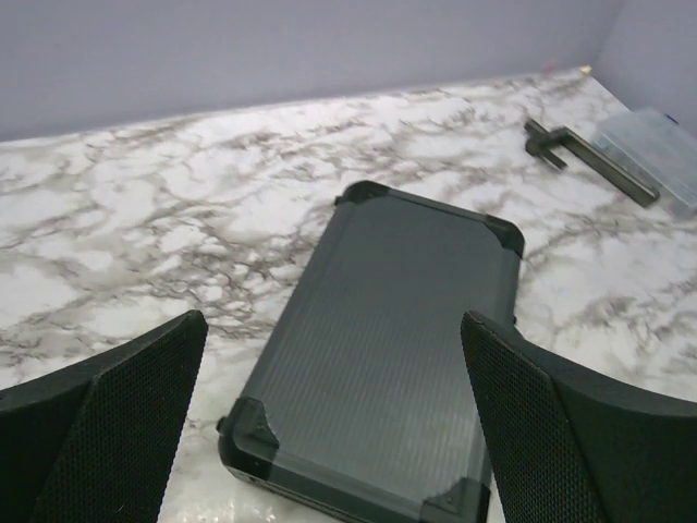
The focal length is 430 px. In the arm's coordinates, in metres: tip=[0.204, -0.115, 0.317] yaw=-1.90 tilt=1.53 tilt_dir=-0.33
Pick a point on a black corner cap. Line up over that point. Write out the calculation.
Black corner cap: at (463, 503)
Where the gripper would land: (322, 463)
Offset right in the image ≈ 0.102 m
Offset up in the image ≈ -0.026 m
Image right, in the arm's axes = (cos(yaw), sin(yaw)) = (cos(-1.90), sin(-1.90)) = (-0.323, -0.946)
Image up, in the arm's axes = (-sin(yaw), cos(yaw)) = (0.946, -0.323)
Move = offset right · image right + offset up · image up = 0.102 · (-0.323, -0.946) + (-0.026) · (0.946, -0.323) = (-0.058, -0.088) m
Goal = tip + move = (0.204, -0.115) + (-0.058, -0.088) = (0.146, -0.203) m
Distance to move = √((-0.058)² + (-0.088)²) = 0.105 m
Lined up before the move (within 0.02 m)? 0.105 ≥ 0.02, so no
